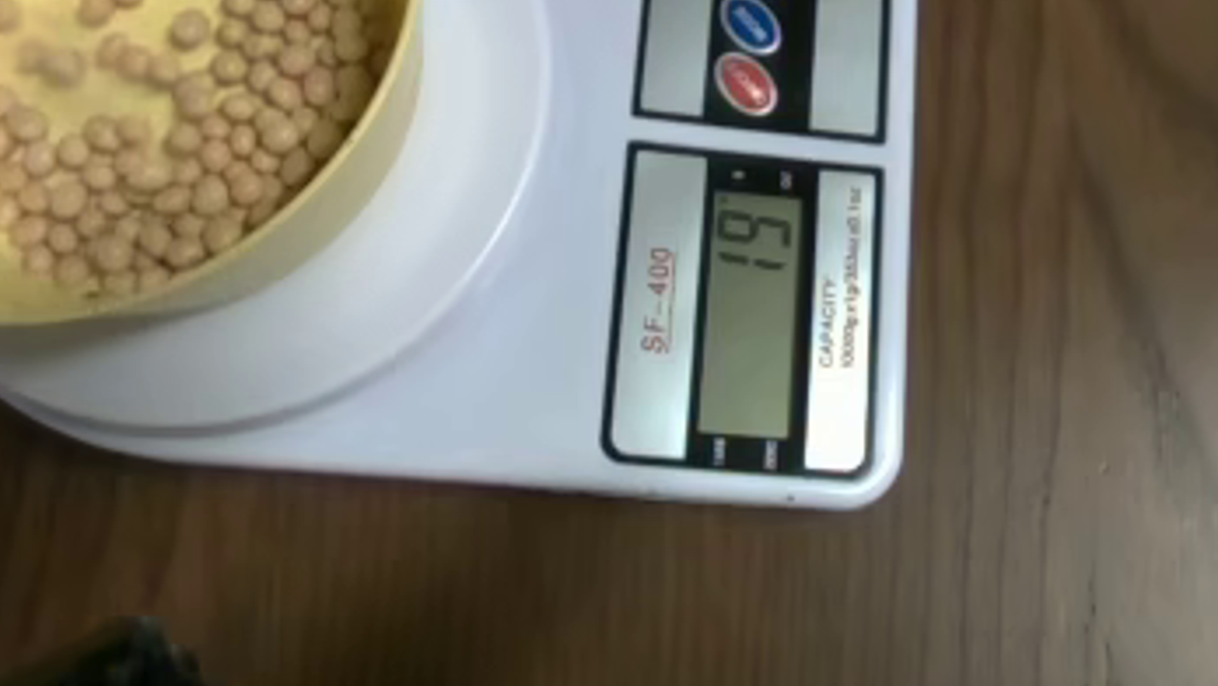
### Figure out the length of the display at pixel (750,222). Round it. Tell me briefly.
around 0.05 metres

